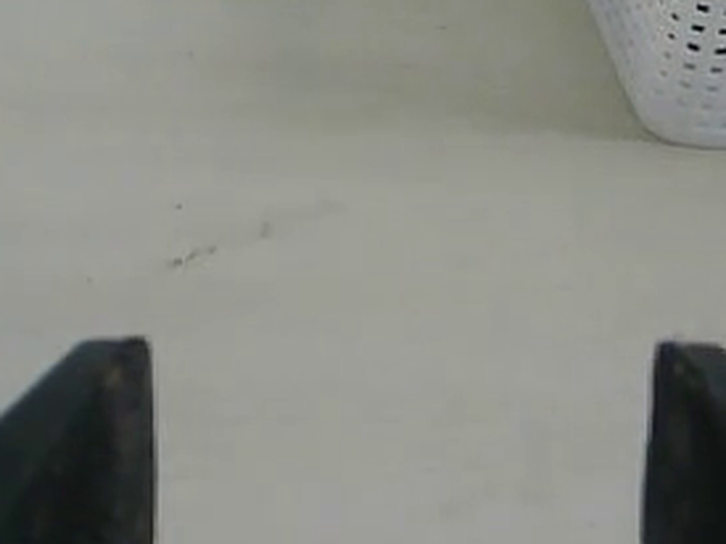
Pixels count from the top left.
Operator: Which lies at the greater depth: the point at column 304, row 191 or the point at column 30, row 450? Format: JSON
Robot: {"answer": "point at column 304, row 191"}
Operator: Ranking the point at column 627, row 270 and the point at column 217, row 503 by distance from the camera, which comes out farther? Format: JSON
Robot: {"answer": "point at column 627, row 270"}
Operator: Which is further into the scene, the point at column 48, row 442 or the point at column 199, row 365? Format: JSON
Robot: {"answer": "point at column 199, row 365"}
